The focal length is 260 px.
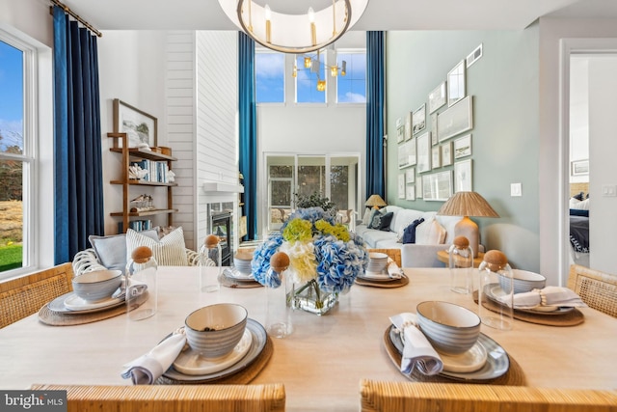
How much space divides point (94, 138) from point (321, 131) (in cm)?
463

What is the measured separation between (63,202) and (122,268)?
0.65 meters

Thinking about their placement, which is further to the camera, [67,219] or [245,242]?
[245,242]

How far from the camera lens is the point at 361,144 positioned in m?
6.16

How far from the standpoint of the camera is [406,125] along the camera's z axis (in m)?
4.70

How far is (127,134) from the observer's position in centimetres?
252

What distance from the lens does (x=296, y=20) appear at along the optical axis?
4.25 feet

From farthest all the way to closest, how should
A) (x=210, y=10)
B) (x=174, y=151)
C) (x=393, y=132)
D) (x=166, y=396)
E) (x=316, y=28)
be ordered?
(x=393, y=132)
(x=174, y=151)
(x=210, y=10)
(x=316, y=28)
(x=166, y=396)

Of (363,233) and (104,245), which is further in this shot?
(363,233)

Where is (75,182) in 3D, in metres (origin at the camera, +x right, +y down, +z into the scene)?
(-1.85, -0.18, 2.04)

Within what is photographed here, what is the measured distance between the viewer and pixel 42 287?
3.53 feet

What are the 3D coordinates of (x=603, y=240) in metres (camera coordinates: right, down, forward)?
(2.97, 0.35, 2.59)

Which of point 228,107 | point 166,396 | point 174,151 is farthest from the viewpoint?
point 228,107

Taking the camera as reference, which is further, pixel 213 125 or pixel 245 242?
pixel 245 242

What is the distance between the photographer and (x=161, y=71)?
10.5ft

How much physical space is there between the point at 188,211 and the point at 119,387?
10.5ft

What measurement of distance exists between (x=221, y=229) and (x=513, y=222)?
3.77m

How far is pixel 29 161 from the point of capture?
1.88m

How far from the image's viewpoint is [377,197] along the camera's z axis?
5.61 metres

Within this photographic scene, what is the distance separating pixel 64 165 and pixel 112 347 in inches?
76.1

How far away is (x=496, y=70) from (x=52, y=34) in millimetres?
3711

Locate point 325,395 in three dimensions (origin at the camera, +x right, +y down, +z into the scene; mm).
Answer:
(34, 384, 522)

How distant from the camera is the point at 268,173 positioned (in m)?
6.23
